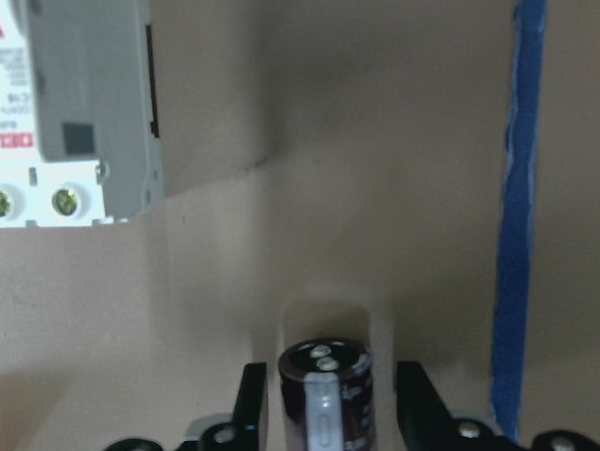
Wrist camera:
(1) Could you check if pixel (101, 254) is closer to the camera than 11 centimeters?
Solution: no
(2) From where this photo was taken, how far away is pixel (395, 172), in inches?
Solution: It's roughly 6.0 inches from the lens.
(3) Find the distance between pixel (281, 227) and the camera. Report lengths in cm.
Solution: The camera is 15.6 centimeters from pixel (281, 227).
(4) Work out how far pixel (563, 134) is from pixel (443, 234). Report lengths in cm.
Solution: About 4.8 centimeters apart.
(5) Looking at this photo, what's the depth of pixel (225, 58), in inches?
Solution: Somewhere near 5.8 inches.
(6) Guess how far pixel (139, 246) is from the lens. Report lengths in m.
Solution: Its depth is about 0.160 meters.
